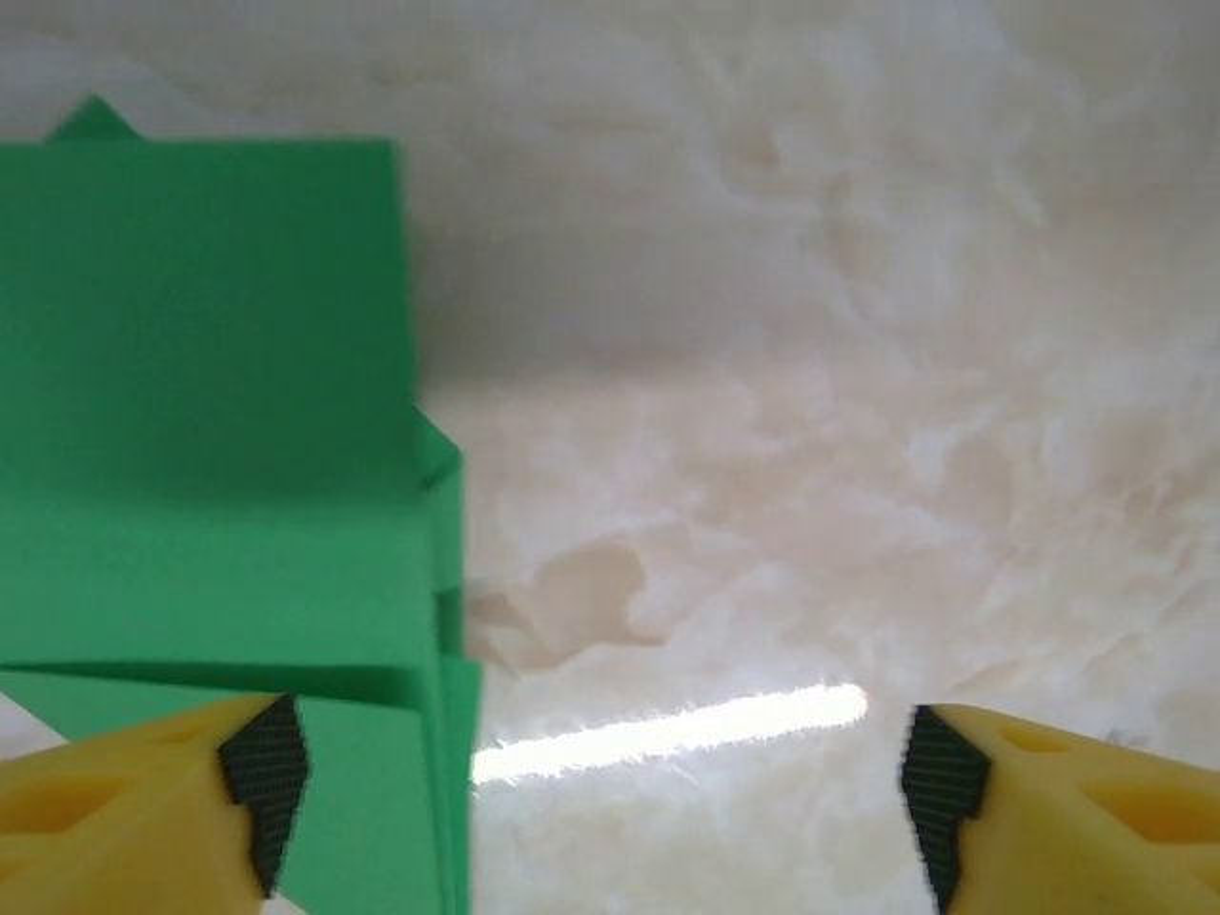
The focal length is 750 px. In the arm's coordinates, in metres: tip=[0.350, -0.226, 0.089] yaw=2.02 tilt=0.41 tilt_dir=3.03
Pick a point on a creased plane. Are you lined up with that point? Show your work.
Creased plane: at (210, 477)
Going straight down, the gripper lands at: (527, 580)
Offset right in the picture ≈ -0.059 m
Offset up in the picture ≈ 0.027 m
Picture right, in the arm's axes = (cos(yaw), sin(yaw)) = (cos(2.02), sin(2.02)) = (-0.434, 0.901)
Picture up, in the arm's axes = (-sin(yaw), cos(yaw)) = (-0.901, -0.434)
Move = offset right × picture right + offset up × picture up = -0.059 × (-0.434, 0.901) + 0.027 × (-0.901, -0.434) = (0.001, -0.065) m
Goal = tip + move = (0.350, -0.226) + (0.001, -0.065) = (0.351, -0.291) m
Length of the move = √(0.001² + (-0.065)²) = 0.065 m
Lined up (within 0.02 m)? 0.065 ≥ 0.02, so no
